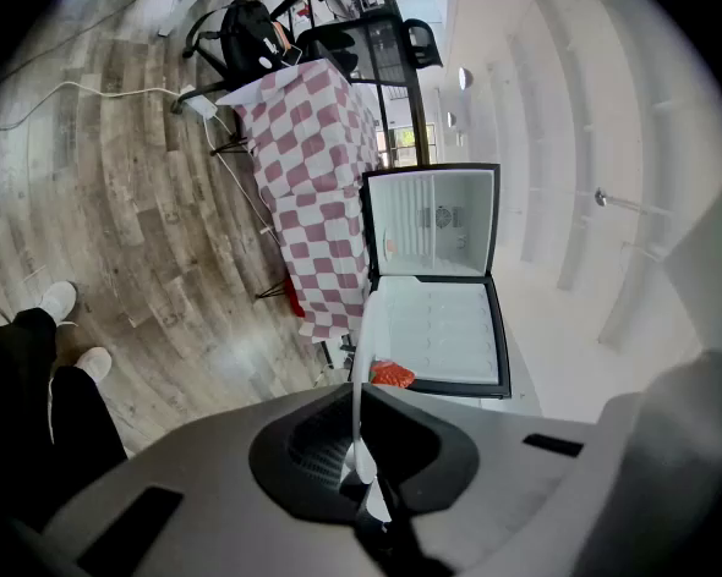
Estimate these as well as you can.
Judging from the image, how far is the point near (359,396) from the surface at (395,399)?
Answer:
0.022 meters
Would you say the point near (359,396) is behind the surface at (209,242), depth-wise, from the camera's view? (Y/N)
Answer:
N
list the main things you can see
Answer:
A small open fridge, a table with a checkered cloth, a black chair, a backpack, a white cable, a wood-look floor and someone's legs and shoes.
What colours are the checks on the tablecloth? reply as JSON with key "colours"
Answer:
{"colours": ["pink", "white"]}
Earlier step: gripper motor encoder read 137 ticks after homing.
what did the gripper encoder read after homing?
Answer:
137 ticks
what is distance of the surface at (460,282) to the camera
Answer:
0.604 meters
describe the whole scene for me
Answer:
It's a wide fisheye view of an indoor room, turned on its side, with part of the gripper or its mount filling the bottom. A small fridge stands open by a table with a checkered cloth, with a chair and backpack further off. A person in dark trousers is standing at the left on a wood-look floor.
